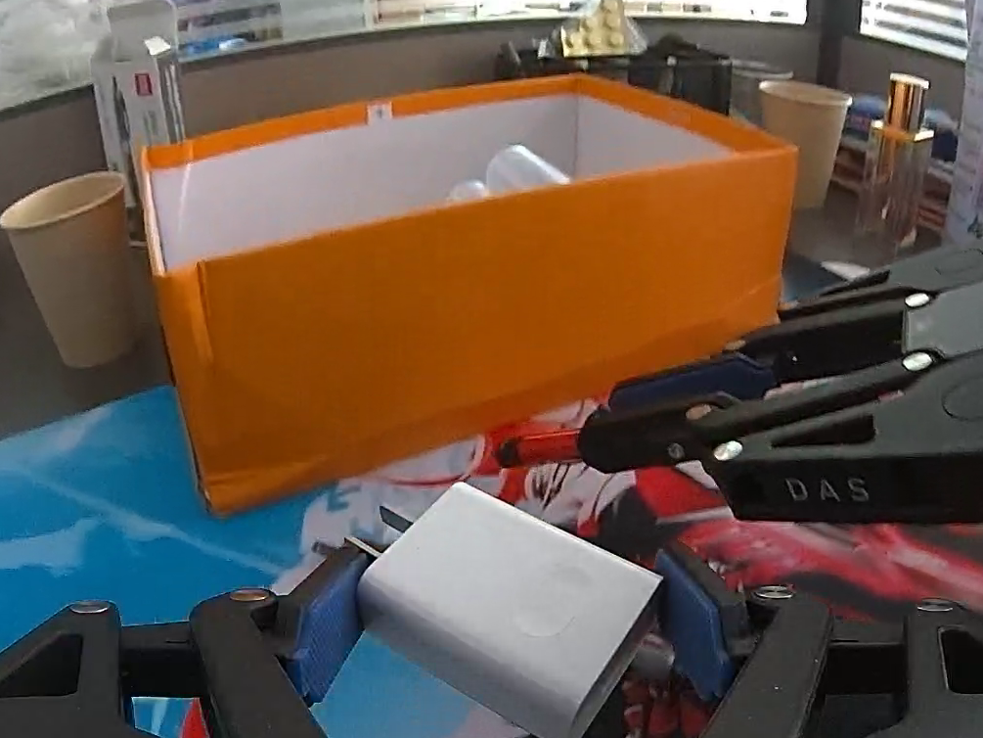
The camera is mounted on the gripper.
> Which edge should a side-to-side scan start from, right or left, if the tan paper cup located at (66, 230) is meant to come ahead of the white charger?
left
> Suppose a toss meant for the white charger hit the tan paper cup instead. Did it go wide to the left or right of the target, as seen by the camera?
left
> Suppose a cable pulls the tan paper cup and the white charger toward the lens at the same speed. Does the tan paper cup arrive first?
no
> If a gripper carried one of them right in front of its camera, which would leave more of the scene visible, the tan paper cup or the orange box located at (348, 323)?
the tan paper cup
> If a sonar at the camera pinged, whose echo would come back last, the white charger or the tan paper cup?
the tan paper cup
